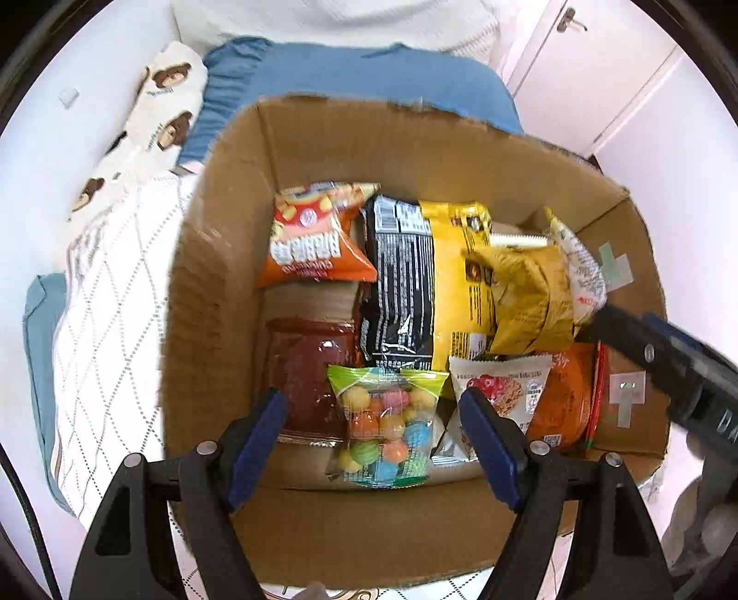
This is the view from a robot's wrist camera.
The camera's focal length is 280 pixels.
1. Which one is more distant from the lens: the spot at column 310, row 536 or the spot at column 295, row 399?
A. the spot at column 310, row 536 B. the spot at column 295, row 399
B
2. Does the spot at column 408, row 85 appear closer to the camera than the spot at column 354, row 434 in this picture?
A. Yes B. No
B
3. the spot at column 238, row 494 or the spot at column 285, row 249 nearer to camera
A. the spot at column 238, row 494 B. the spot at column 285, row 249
A
